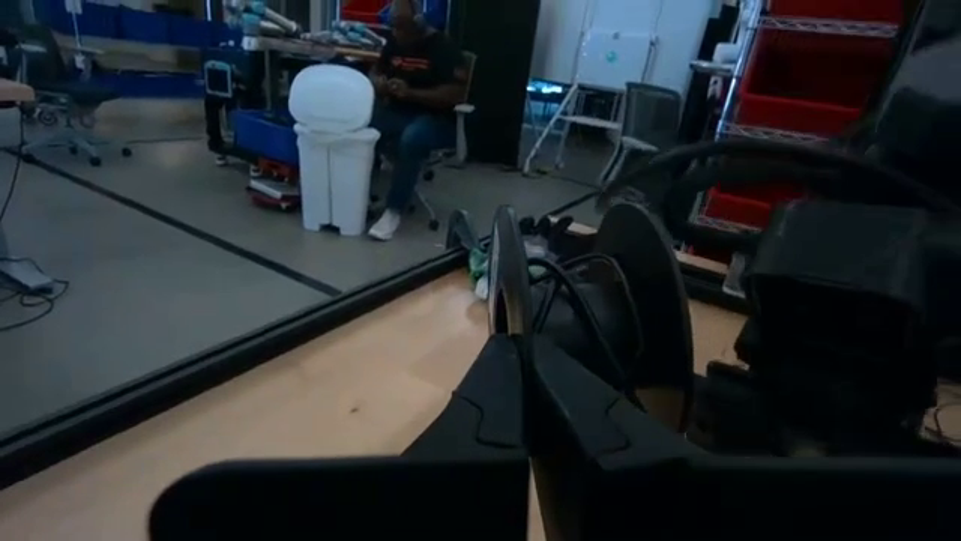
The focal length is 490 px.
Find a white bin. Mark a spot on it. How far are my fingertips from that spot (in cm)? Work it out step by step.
Where the fingertips would meet: at (528, 359), depth ~ 11.0 cm
White bin: at (335, 152), depth ~ 266.9 cm
Forward = object depth - fingertip depth = 266.9 - 11.0 = 255.9 cm
Right of the fingertips ~ -82.5 cm
Down from the fingertips ~ -68.9 cm
Distance = sqrt(forward**2 + right**2 + down**2) = sqrt(255.9**2 + (-82.5)**2 + (-68.9)**2) = 277.6 cm
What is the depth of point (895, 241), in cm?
14.1
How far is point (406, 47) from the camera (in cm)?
288.3
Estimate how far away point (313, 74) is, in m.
2.530
